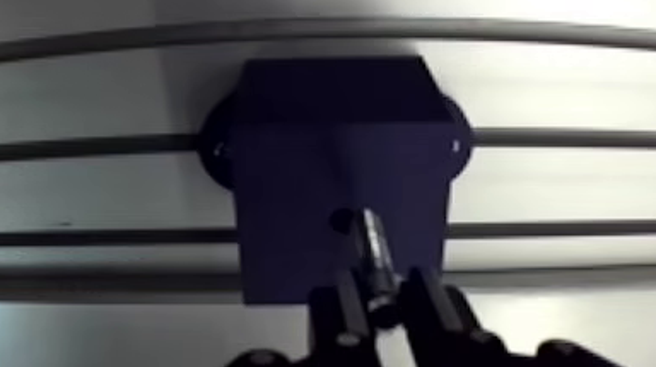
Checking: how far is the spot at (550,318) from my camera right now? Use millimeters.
331 millimeters.
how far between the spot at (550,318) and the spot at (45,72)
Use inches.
It's about 11.0 inches.
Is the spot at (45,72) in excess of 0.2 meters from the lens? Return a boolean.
true
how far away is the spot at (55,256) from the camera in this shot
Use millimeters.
316 millimeters from the camera.
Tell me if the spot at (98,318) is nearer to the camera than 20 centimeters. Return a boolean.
false
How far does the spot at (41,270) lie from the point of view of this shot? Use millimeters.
Maybe 320 millimeters.
